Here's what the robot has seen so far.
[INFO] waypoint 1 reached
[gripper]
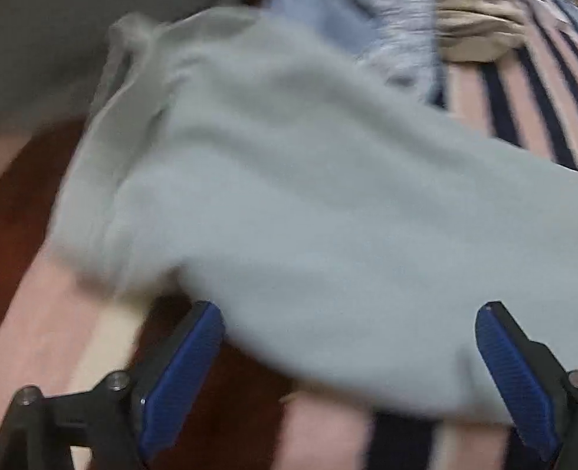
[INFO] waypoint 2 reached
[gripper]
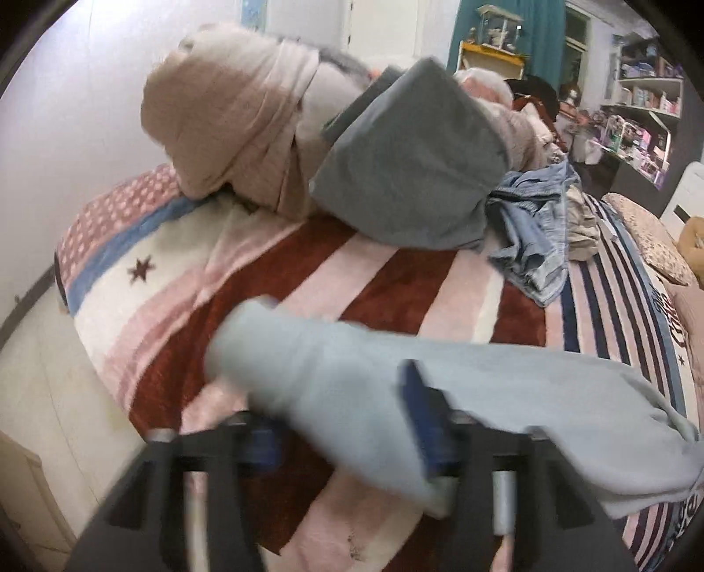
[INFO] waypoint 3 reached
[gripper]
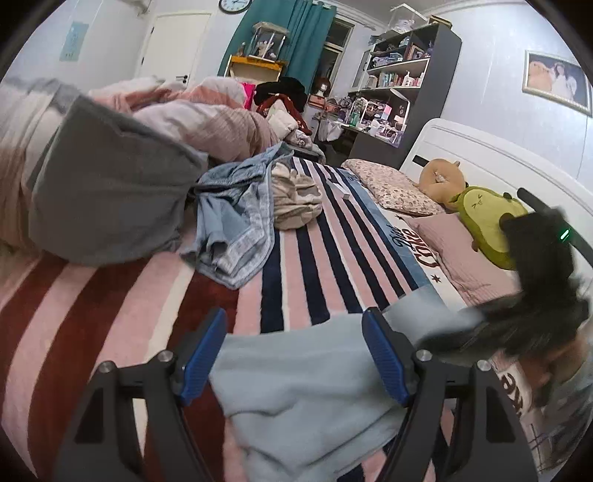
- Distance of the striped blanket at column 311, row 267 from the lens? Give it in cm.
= 42.4
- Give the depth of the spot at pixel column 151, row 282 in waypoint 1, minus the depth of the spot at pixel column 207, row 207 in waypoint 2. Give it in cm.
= -23.5
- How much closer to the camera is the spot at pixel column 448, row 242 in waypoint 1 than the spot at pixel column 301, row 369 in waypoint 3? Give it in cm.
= 4.3
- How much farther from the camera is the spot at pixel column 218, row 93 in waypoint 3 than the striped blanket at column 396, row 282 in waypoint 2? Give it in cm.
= 28.1
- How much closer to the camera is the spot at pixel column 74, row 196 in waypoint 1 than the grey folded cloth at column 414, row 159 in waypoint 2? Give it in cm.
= 11.4
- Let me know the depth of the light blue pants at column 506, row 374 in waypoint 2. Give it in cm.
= 19.1
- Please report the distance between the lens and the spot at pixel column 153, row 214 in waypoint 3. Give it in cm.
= 31.1
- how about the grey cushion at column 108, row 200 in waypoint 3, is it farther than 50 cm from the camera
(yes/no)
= No
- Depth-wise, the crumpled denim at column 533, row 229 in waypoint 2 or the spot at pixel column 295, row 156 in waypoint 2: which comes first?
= spot at pixel column 295, row 156 in waypoint 2
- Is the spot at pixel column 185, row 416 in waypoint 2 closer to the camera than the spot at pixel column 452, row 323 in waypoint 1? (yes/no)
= No
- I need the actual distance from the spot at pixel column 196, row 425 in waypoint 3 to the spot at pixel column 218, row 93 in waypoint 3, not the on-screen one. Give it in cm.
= 81.3
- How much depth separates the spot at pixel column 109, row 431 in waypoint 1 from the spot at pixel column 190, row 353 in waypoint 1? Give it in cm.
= 3.4
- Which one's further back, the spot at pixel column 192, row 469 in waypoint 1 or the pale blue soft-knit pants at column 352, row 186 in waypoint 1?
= pale blue soft-knit pants at column 352, row 186 in waypoint 1
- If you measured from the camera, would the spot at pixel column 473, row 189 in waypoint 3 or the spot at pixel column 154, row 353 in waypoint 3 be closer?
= spot at pixel column 154, row 353 in waypoint 3
